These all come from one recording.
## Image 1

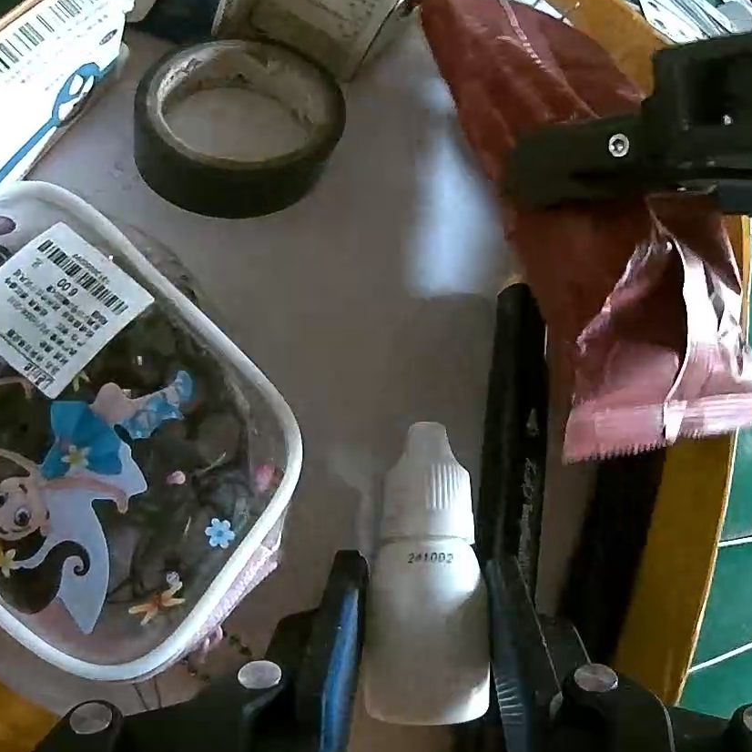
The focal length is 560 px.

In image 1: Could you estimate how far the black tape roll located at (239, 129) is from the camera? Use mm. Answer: ~129 mm
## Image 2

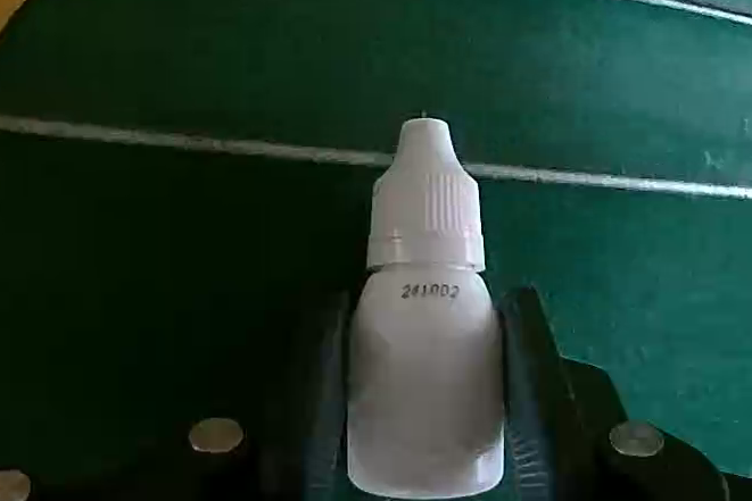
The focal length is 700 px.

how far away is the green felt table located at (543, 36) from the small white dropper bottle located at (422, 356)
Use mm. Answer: ~77 mm
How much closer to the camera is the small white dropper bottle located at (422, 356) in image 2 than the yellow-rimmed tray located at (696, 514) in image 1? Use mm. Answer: 31 mm
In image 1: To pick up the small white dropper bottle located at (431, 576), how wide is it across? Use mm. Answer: ~22 mm
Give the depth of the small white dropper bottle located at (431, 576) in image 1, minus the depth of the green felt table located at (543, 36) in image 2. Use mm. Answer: -41 mm
